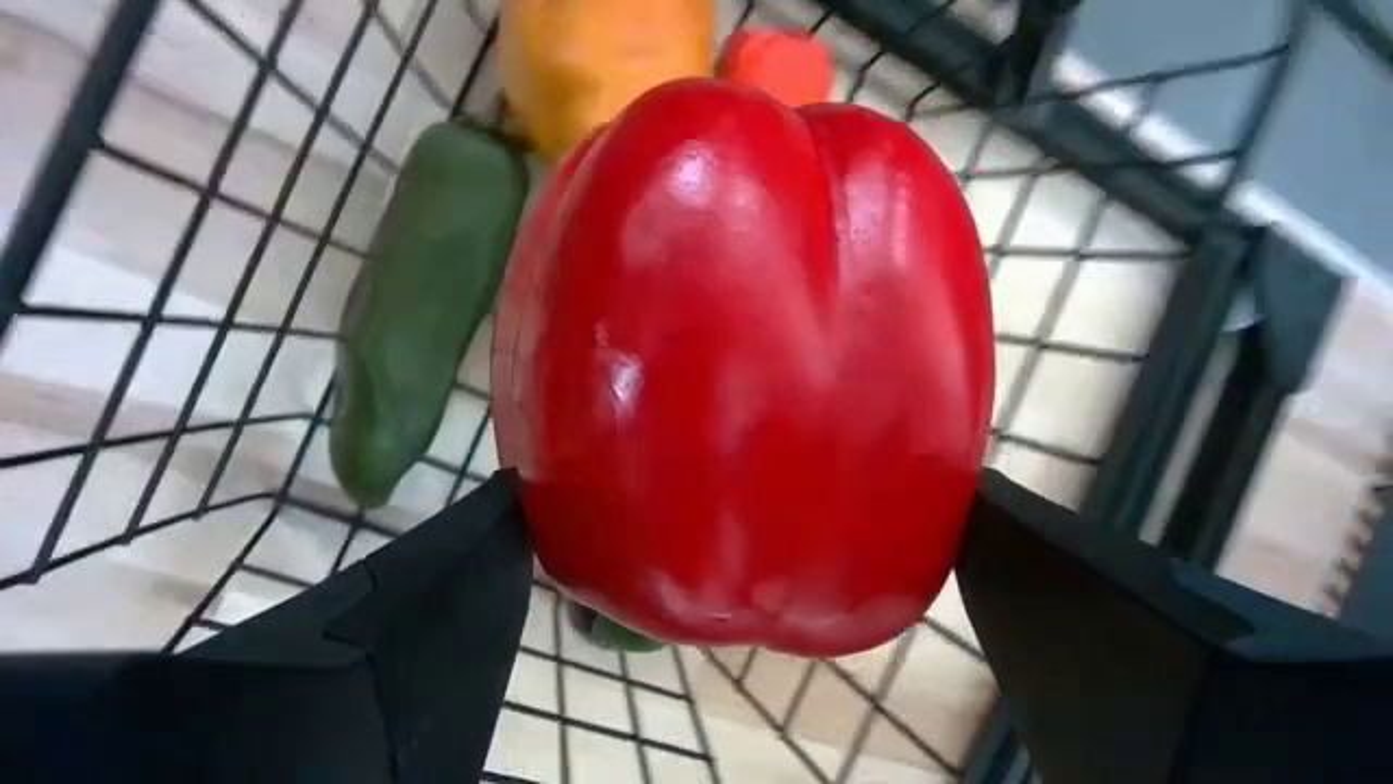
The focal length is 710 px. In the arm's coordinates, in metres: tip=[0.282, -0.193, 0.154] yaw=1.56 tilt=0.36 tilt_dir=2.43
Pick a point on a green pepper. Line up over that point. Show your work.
Green pepper: pixel (414, 305)
Spot straight below the gripper: (760, 507)
Error right in the picture ≈ -0.066 m
Error up in the picture ≈ 0.033 m
Picture right, in the arm's axes = (cos(yaw), sin(yaw)) = (cos(1.56), sin(1.56)) = (0.011, 1.000)
Picture up, in the arm's axes = (-sin(yaw), cos(yaw)) = (-1.000, 0.011)
Move = error right × picture right + error up × picture up = -0.066 × (0.011, 1.000) + 0.033 × (-1.000, 0.011) = (-0.034, -0.066) m
New position = tip + move = (0.282, -0.193) + (-0.034, -0.066) = (0.248, -0.259) m
Length of the move = √((-0.034)² + (-0.066)²) = 0.074 m
Already lined up (within 0.02 m)? 0.074 ≥ 0.02, so no
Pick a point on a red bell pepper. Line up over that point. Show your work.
Red bell pepper: pixel (747, 373)
Spot straight below the gripper: (760, 507)
Error right in the picture ≈ -0.009 m
Error up in the picture ≈ 0.023 m
Picture right, in the arm's axes = (cos(yaw), sin(yaw)) = (cos(1.56), sin(1.56)) = (0.011, 1.000)
Picture up, in the arm's axes = (-sin(yaw), cos(yaw)) = (-1.000, 0.011)
Move = error right × picture right + error up × picture up = -0.009 × (0.011, 1.000) + 0.023 × (-1.000, 0.011) = (-0.023, -0.009) m
New position = tip + move = (0.282, -0.193) + (-0.023, -0.009) = (0.259, -0.202) m
Length of the move = √((-0.023)² + (-0.009)²) = 0.025 m
Already lined up (within 0.02 m)? 0.025 ≥ 0.02, so no
